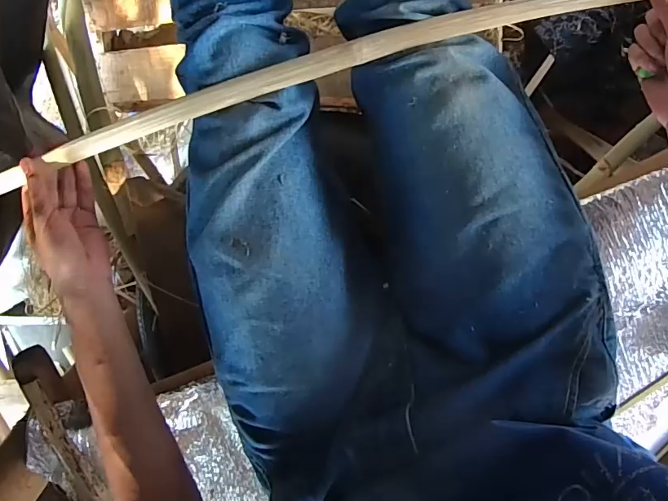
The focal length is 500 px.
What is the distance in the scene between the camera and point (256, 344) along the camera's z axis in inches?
14.37

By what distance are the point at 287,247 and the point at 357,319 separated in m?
0.075

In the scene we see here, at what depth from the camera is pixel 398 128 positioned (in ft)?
1.208

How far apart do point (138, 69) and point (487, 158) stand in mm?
539

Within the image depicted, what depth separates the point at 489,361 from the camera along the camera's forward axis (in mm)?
333

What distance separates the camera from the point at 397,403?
342 millimetres

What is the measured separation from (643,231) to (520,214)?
201 millimetres

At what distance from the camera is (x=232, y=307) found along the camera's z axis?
0.369 metres

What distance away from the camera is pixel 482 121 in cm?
35.1

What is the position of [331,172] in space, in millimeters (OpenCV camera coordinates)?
(-2, -64, 415)

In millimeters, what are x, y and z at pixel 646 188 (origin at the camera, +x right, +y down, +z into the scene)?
(315, -56, 437)

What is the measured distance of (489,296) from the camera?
0.341m

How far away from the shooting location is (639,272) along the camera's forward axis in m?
0.449

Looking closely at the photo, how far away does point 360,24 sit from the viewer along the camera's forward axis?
392 mm

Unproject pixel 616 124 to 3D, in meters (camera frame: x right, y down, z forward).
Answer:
(0.504, -0.218, 0.777)
